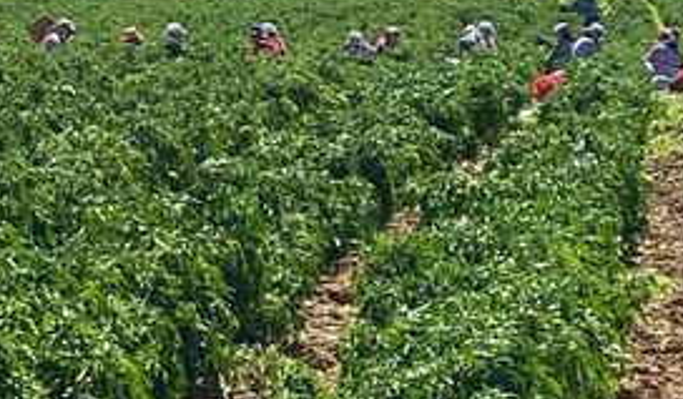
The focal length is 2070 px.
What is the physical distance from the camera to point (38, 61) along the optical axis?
25.8m

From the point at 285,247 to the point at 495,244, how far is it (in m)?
1.59

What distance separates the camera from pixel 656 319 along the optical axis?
13.8 metres

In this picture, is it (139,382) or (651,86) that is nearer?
(139,382)

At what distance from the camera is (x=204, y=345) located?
11588mm

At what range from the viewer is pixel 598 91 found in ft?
73.7

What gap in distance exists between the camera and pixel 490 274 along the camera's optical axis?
11.7m

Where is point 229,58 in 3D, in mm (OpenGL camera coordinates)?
(-1479, 1859, -27280)

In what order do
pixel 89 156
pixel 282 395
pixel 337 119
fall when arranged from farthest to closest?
pixel 337 119, pixel 89 156, pixel 282 395

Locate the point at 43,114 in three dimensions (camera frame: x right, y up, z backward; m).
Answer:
(-2.90, 0.83, -20.15)

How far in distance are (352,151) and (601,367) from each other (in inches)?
278

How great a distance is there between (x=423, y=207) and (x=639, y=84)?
26.9 feet

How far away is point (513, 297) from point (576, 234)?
249cm

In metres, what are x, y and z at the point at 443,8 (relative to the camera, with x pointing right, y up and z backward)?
(2.12, 3.98, -42.98)

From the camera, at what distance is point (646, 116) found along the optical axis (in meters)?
21.3

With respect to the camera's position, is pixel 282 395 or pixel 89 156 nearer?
pixel 282 395

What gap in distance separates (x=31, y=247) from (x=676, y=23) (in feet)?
89.8

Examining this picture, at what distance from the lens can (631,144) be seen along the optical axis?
1808 centimetres

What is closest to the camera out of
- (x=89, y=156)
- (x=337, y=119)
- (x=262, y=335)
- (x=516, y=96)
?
(x=262, y=335)

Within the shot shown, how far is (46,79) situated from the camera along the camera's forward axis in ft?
78.8

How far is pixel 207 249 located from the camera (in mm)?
12429

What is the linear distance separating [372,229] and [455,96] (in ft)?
19.8

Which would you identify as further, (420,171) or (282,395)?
(420,171)
